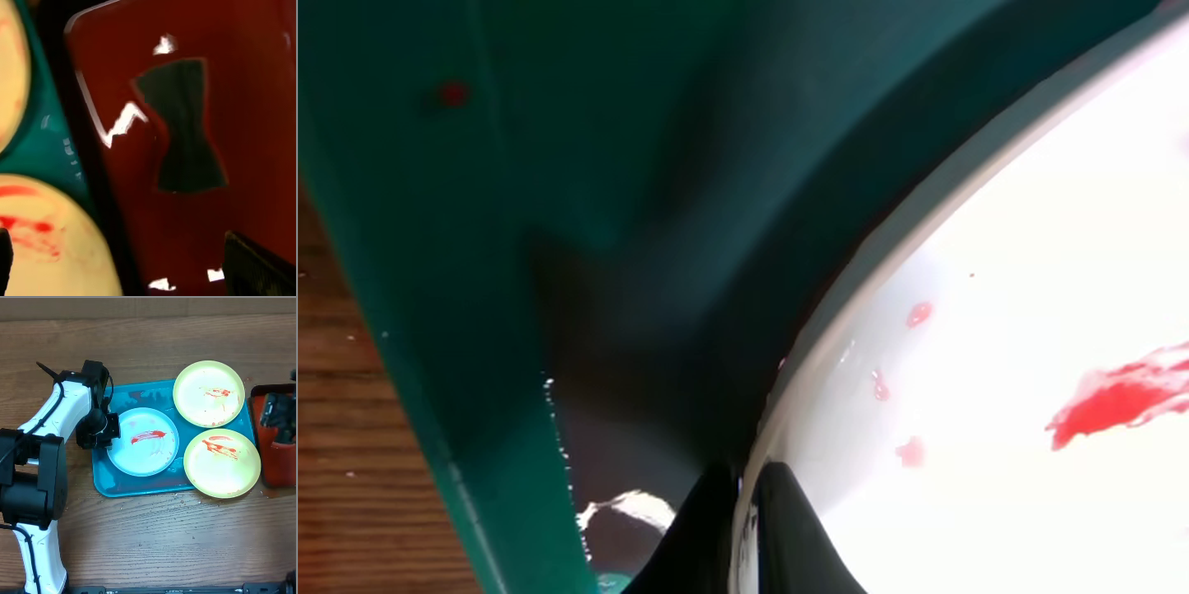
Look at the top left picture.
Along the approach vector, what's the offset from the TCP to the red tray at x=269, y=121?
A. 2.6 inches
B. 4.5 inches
B. 4.5 inches
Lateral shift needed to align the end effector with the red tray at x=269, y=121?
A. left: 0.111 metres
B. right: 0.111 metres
B. right: 0.111 metres
